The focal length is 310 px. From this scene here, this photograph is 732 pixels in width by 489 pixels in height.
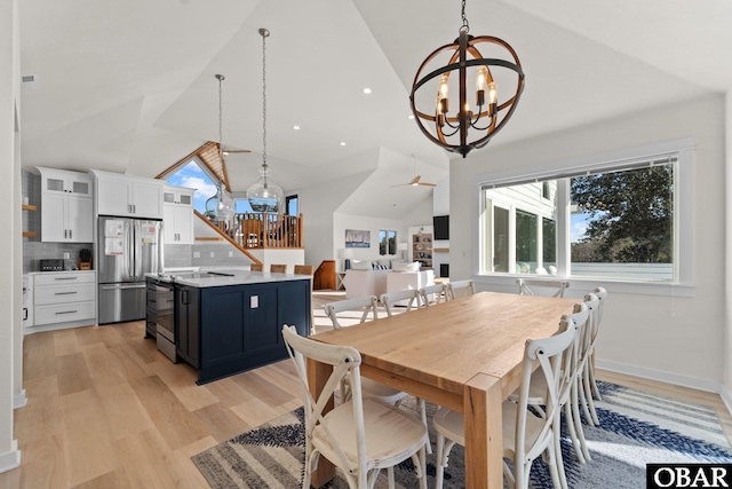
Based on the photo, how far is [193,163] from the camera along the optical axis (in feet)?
35.8

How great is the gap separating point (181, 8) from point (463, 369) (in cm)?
347

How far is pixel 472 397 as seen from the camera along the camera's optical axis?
1.02 metres

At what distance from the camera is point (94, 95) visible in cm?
358

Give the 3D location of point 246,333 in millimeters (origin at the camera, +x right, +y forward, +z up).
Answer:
(-1225, 3189, -914)

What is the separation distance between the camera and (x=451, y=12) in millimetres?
2770

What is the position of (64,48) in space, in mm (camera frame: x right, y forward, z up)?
(-2496, 2578, 1620)

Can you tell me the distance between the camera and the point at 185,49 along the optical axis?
131 inches

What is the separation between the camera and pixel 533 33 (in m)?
2.72

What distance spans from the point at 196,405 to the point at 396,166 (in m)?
7.43

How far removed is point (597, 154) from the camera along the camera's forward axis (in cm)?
323

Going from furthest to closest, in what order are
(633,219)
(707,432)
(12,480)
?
(633,219)
(707,432)
(12,480)

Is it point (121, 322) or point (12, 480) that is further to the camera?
point (121, 322)

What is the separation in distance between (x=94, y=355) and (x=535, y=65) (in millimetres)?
5606

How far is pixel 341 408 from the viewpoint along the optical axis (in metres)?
1.50

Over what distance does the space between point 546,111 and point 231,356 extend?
4.10 metres

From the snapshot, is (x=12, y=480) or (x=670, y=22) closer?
(x=12, y=480)

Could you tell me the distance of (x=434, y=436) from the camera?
206cm

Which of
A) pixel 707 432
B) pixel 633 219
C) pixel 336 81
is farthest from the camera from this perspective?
pixel 336 81

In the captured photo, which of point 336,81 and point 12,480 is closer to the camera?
point 12,480

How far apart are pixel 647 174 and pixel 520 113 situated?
4.45 ft

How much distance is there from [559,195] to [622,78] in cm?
124

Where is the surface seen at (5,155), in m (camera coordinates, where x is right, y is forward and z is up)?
(-1.93, 1.67, 0.48)
